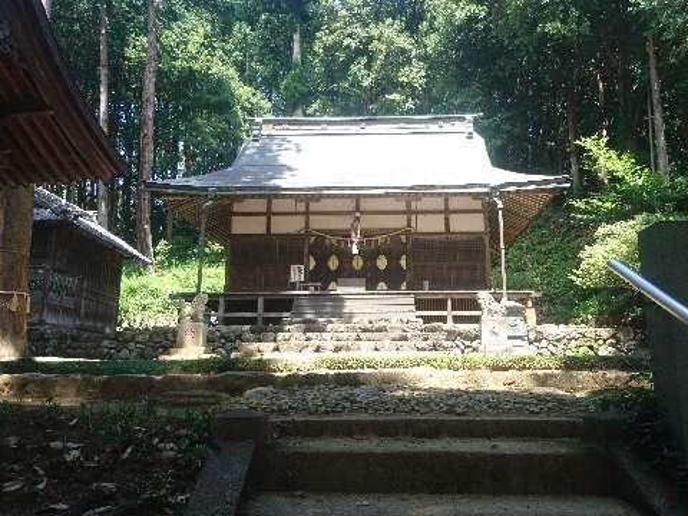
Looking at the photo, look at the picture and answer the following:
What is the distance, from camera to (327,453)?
3.42 metres

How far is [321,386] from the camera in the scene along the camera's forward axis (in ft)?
21.5

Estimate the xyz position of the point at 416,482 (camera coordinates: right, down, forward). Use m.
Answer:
(0.41, 1.26, 3.39)

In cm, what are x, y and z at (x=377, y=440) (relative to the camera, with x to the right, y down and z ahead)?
(21, 114, 378)

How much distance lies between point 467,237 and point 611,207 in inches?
211

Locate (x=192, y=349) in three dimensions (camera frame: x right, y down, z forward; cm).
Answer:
(-321, 194, 1313)

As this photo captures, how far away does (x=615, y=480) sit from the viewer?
129 inches

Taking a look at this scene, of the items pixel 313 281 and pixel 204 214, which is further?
pixel 313 281

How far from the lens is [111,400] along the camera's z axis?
6185mm

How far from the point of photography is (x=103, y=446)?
3.51 meters

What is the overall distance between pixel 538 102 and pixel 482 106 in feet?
10.6

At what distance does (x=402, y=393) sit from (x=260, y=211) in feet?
45.6

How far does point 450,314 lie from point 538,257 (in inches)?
471

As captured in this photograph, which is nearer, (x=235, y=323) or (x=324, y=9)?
(x=235, y=323)

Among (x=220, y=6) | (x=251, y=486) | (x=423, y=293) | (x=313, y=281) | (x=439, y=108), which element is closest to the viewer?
(x=251, y=486)

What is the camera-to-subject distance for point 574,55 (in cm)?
2788

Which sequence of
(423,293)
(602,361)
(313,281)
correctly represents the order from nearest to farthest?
(602,361) → (423,293) → (313,281)

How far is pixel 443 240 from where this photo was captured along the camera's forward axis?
1845 centimetres

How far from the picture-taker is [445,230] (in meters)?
18.4

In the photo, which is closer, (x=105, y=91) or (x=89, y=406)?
(x=89, y=406)

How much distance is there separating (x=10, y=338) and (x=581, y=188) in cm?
2544

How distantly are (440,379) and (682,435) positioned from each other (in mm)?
3976

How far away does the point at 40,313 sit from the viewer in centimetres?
1624
